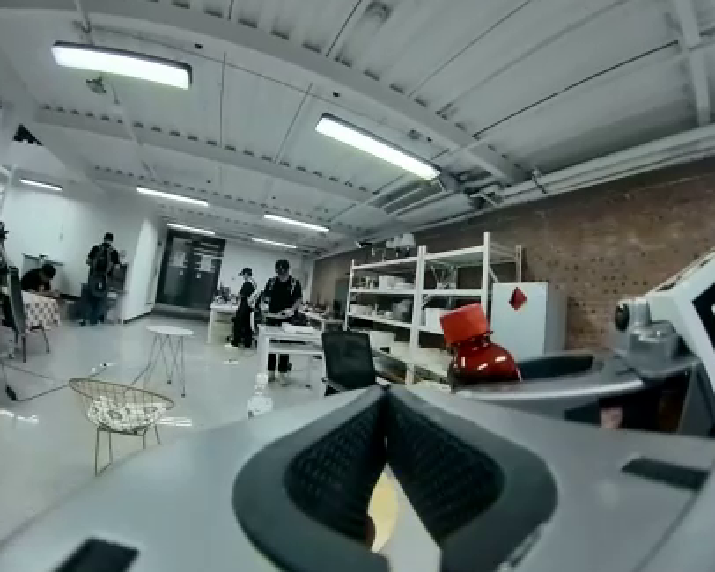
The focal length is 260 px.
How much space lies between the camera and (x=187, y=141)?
2.816m

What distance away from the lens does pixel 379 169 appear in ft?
10.591

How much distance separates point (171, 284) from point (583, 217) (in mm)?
7392

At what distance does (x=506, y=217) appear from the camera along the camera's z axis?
114.06 inches

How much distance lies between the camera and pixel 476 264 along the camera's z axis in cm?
324.2

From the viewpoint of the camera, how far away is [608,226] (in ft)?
6.026

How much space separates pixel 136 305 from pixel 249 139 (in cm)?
488.9

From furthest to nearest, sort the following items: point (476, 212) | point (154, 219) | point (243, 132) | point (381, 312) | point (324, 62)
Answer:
point (154, 219), point (381, 312), point (476, 212), point (243, 132), point (324, 62)

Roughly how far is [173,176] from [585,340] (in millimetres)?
6290

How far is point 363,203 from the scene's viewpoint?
396.3 cm

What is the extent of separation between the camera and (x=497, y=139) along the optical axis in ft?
7.147

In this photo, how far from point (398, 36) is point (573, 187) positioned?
210.3 centimetres

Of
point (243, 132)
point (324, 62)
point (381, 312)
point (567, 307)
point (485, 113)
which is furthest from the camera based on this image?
point (381, 312)

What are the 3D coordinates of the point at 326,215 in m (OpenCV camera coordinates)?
(-0.641, -1.431, 5.291)

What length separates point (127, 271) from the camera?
475.6 cm

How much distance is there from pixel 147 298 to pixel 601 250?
810.0 centimetres

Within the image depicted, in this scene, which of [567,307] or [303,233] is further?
[303,233]

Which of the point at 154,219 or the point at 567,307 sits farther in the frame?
the point at 154,219

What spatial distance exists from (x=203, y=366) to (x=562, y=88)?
16.835ft

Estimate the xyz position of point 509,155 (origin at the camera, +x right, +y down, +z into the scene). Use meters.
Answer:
(1.646, -1.386, 2.397)

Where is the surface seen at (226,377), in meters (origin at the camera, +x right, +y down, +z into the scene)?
(-1.761, 1.257, 3.389)

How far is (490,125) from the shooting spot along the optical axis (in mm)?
2019

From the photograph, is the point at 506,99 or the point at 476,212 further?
the point at 476,212
